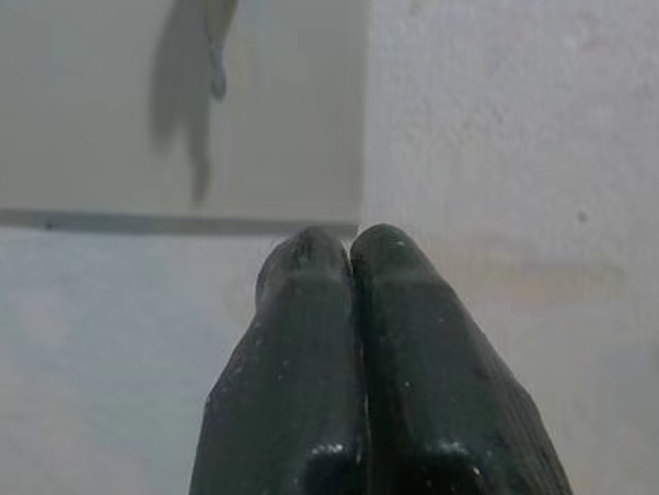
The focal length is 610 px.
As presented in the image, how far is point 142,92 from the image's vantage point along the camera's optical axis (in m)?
0.263

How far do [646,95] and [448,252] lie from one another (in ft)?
0.348

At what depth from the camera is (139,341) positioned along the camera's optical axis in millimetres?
322

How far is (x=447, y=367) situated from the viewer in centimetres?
6.7

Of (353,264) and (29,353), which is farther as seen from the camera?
(29,353)

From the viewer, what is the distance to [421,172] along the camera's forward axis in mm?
279

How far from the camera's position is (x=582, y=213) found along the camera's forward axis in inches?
11.30

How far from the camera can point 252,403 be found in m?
0.063

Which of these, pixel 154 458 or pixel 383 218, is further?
pixel 154 458

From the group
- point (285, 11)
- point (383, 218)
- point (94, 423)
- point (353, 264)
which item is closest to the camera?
point (353, 264)

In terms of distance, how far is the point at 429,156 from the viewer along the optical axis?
275 millimetres

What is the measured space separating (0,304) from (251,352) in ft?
0.974

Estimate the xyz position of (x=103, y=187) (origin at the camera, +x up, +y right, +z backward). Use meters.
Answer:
(0.028, -0.107, -0.284)

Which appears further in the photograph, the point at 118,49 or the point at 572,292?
the point at 572,292

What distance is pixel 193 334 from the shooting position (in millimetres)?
318

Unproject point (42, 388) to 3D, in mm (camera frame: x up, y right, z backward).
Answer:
(-78, -160, -337)

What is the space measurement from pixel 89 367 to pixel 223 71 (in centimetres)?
17.9

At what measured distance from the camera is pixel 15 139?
0.275 m

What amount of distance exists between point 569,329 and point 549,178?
8.1 cm

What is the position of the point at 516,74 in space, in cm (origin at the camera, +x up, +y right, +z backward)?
(7.3, 7.8, -26.0)

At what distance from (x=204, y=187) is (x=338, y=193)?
62 millimetres

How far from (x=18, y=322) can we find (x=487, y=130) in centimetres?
25.5

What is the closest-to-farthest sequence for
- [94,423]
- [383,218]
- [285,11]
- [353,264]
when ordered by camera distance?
1. [353,264]
2. [285,11]
3. [383,218]
4. [94,423]
